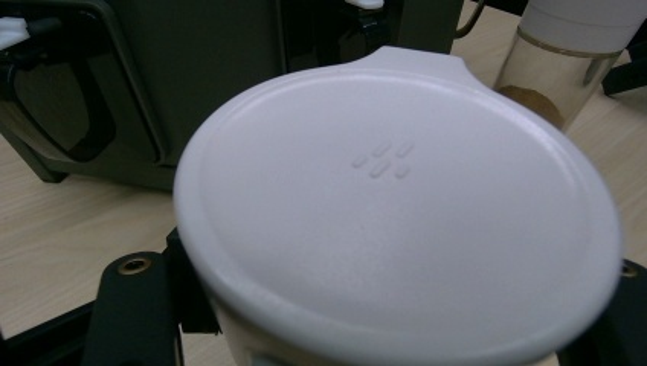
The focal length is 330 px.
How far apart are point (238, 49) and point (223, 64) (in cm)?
1.1

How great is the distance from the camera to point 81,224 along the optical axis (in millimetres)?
205

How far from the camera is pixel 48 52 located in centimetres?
13.9

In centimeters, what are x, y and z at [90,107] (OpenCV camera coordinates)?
(-11.7, -3.8, 16.5)

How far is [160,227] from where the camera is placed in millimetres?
206

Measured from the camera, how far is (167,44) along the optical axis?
15.3 cm

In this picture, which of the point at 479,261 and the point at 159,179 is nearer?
the point at 479,261

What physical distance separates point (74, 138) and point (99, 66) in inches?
1.65

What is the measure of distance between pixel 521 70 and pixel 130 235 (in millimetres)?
259

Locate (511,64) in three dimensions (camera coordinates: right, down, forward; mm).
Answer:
(119, -75, 207)

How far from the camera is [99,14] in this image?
5.35 inches

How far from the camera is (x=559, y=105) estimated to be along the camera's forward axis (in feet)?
0.655

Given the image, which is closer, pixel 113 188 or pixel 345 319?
pixel 345 319

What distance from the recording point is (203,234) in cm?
6.5

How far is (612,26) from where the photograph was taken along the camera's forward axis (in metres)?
0.164

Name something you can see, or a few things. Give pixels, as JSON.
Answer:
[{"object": "round lid", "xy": [397, 206]}]

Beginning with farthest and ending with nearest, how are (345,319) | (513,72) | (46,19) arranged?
(513,72), (46,19), (345,319)
